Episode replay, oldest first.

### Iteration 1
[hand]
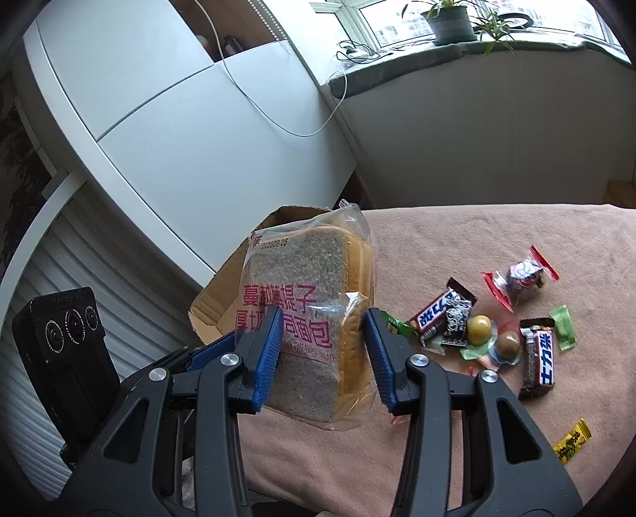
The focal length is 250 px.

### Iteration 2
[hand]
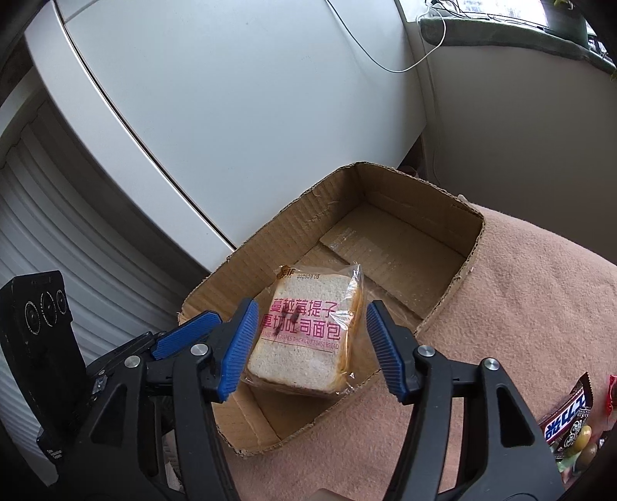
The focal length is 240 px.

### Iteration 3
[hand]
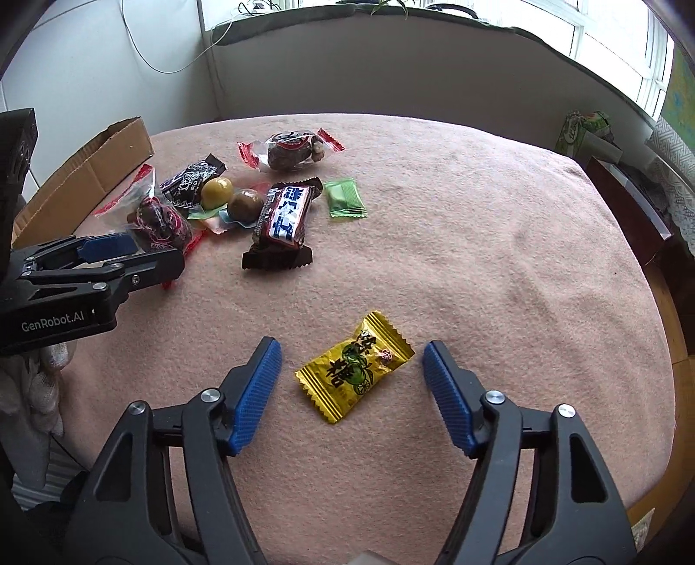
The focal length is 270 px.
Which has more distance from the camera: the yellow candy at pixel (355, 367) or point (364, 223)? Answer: Probably point (364, 223).
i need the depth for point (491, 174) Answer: Looks like 21.5 centimetres.
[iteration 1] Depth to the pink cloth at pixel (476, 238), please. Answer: 26.9 centimetres from the camera.
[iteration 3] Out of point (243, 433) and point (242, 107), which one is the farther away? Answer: Point (242, 107) is further.
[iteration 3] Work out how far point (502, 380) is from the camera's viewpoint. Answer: Close to 10.7 centimetres.
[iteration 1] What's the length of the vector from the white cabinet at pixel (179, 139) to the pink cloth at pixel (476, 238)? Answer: They're about 50.4 centimetres apart.
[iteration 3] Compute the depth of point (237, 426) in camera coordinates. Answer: Approximately 6.5 centimetres.
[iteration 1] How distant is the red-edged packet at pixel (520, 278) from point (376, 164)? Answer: Estimated: 71.4 centimetres.
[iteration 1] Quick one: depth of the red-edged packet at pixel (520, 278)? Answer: About 18.2 centimetres.
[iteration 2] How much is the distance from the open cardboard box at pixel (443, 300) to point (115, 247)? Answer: It comes to 39.5 centimetres.
